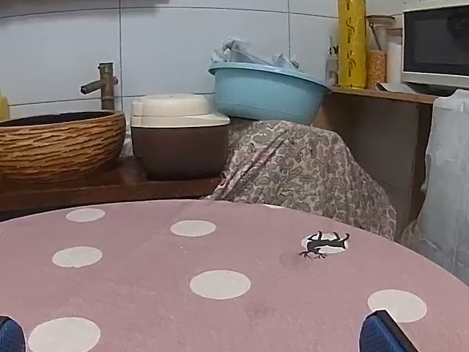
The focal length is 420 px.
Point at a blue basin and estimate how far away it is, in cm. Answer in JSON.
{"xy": [266, 91], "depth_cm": 104.1}
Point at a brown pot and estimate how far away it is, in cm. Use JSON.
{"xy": [181, 143], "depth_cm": 91.9}
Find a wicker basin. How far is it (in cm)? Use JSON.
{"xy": [54, 143], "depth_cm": 91.5}
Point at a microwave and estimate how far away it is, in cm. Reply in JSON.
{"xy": [456, 40], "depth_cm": 86.1}
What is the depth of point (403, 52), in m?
1.09
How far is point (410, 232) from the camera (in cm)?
102.2
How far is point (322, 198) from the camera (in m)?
1.04
